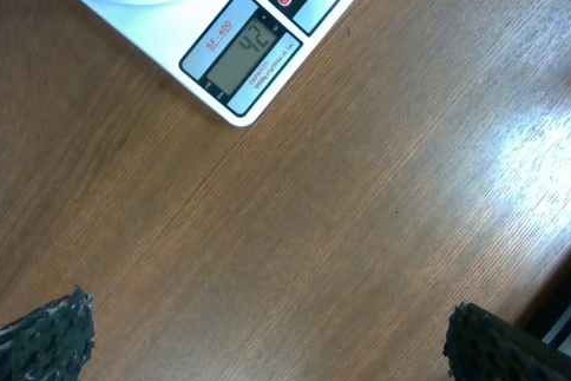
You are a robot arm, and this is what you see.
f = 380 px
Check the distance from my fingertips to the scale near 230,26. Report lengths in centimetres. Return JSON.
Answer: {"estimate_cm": 21.5}
